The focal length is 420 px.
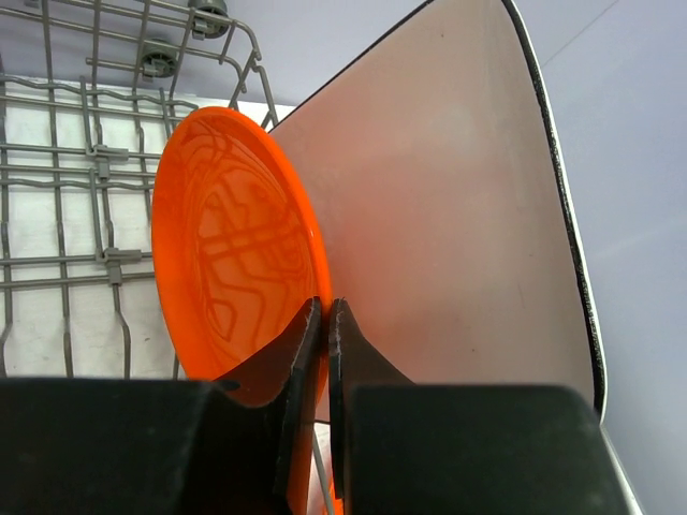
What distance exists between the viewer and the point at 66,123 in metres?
0.31

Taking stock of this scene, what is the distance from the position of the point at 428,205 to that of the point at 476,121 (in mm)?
33

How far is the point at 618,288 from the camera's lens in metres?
0.49

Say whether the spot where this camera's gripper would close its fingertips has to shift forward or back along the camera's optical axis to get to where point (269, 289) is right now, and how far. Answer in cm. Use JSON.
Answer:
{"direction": "forward", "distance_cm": 2.5}

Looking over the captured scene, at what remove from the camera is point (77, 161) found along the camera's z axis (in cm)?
30.4

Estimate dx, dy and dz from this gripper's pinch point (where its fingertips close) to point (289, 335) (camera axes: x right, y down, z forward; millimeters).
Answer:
(-7, 1, -43)

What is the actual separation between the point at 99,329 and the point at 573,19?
55.7 centimetres

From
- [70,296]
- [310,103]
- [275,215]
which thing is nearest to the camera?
[275,215]

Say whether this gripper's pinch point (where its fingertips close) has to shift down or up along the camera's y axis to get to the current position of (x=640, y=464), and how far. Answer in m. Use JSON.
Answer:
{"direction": "down", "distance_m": 0.223}

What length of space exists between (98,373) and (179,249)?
0.374 ft

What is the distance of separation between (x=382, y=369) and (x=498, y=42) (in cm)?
10.7

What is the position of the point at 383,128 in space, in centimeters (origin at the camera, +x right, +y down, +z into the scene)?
(1.6, -5.4, 16.9)

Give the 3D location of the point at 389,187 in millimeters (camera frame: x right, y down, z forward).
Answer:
(18, -31, 169)

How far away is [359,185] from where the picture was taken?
181 millimetres

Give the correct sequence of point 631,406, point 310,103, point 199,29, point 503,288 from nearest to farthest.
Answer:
point 503,288 < point 310,103 < point 199,29 < point 631,406

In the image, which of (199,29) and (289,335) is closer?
(289,335)

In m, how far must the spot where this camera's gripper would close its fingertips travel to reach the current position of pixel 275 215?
0.05

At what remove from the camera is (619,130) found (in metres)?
0.47

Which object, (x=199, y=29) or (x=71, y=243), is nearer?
(x=71, y=243)

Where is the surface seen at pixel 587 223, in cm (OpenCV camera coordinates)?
(29.9, -4.9, 51.1)

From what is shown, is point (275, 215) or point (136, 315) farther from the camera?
point (136, 315)

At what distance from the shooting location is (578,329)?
0.12m

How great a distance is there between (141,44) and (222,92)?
84 millimetres

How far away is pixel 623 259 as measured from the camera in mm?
485

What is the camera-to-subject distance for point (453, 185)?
14.7 cm

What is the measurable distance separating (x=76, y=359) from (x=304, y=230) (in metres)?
0.20

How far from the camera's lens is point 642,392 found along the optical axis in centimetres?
48.5
